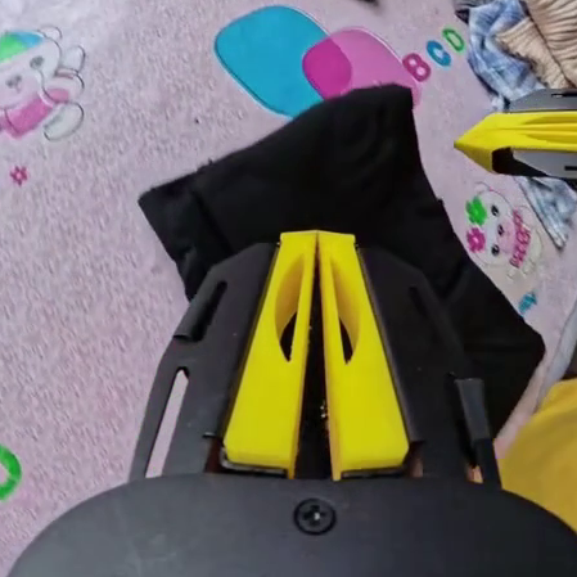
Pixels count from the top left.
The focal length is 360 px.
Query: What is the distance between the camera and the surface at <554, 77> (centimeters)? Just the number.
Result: 32.8
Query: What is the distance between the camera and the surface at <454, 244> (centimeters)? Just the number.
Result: 24.9
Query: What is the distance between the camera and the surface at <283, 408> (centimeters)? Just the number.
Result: 7.4
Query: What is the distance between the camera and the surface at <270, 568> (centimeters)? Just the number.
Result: 4.5
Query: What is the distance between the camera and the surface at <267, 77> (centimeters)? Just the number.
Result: 26.6
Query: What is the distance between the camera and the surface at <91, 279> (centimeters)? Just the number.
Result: 21.7
